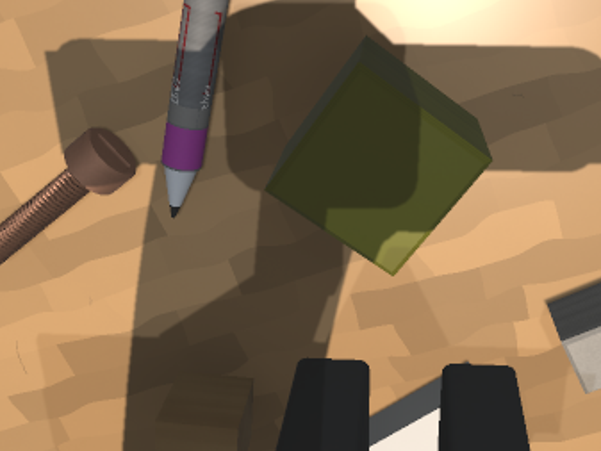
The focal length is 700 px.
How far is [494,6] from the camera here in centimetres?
15.7

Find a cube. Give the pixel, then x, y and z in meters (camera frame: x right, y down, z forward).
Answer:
(380,159), at (0.016, -0.013, 0.141)

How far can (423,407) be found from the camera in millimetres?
195

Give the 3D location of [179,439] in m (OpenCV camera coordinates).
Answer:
(-0.031, 0.056, 0.193)

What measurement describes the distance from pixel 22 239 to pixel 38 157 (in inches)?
0.83

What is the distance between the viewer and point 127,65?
0.573 feet

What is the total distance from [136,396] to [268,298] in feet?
0.173

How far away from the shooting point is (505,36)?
0.159 meters

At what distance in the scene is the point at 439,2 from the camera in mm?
158

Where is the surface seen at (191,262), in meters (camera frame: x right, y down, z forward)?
(-0.029, 0.010, 0.195)

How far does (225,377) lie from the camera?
20.9 centimetres

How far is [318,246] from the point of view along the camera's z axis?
0.188m

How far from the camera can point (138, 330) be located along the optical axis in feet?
0.678

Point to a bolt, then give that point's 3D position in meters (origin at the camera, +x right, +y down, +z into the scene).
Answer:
(86, 172), at (-0.049, -0.013, 0.171)
